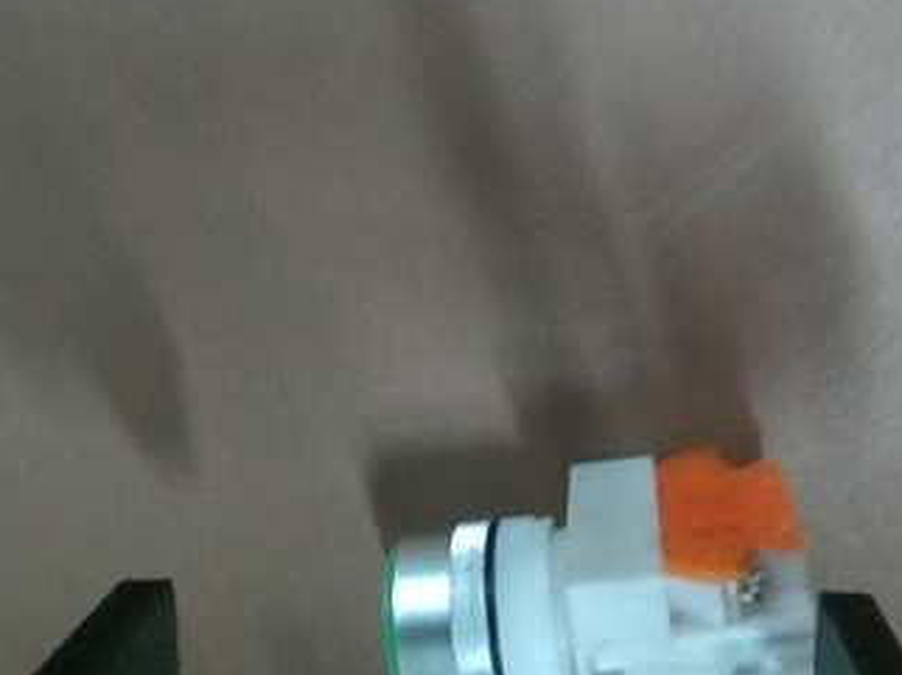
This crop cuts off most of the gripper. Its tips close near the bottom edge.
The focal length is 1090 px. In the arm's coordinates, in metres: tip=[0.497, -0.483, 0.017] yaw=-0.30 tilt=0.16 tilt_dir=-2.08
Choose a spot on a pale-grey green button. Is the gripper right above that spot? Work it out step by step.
Pale-grey green button: at (598, 606)
Going straight down, the gripper lands at: (498, 657)
Offset right in the picture: about 0.016 m
Offset up in the picture: about 0.016 m
Picture right, in the arm's axes = (cos(yaw), sin(yaw)) = (cos(-0.30), sin(-0.30)) = (0.955, -0.296)
Picture up, in the arm's axes = (-sin(yaw), cos(yaw)) = (0.296, 0.955)
Move = offset right * picture right + offset up * picture up = 0.016 * (0.955, -0.296) + 0.016 * (0.296, 0.955) = (0.020, 0.011) m
New position = tip + move = (0.497, -0.483) + (0.020, 0.011) = (0.517, -0.472) m
Length of the move = sqrt(0.020^2 + 0.011^2) = 0.023 m
Lined up (within 0.02 m)? 0.023 >= 0.02, so no
